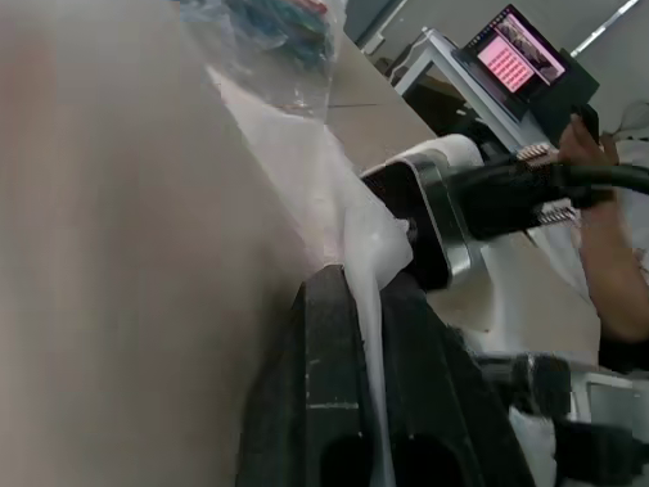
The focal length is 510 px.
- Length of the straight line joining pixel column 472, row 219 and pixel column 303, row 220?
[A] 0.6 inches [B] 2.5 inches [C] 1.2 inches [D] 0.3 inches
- [B]
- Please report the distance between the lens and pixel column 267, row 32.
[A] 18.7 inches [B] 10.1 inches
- [A]
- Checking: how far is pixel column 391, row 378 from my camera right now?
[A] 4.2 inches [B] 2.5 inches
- [B]
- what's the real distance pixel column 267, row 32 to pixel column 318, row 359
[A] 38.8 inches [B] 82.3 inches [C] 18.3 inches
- [C]
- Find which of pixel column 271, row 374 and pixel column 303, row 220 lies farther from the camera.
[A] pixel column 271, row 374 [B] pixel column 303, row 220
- [B]
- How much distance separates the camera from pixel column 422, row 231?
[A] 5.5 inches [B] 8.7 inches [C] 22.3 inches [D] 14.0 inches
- [A]
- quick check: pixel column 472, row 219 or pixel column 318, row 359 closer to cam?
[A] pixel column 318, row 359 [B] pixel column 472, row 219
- [A]
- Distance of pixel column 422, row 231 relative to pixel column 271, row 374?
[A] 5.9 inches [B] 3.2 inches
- [B]
